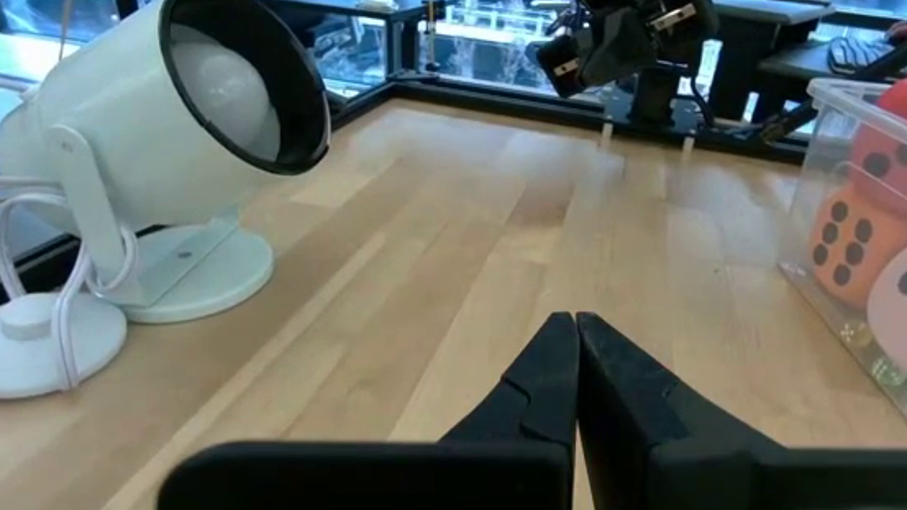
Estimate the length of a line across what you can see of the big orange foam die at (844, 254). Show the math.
Real size ≈ 7.9 cm
Edges: (820, 283), (882, 209)
Size in pixels = √((882 - 820)² + (283 - 209)²) = 97 px
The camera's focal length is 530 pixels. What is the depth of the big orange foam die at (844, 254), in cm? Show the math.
Distance = focal length × real size / size in pixels = 530 × 7.9 / 97 = 43.2 cm
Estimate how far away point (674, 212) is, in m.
0.57
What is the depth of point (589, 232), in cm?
51.4
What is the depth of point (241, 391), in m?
0.31
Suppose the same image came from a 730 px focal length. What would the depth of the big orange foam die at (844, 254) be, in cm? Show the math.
Distance = focal length × real size / size in pixels = 730 × 7.9 / 97 = 59.5 cm
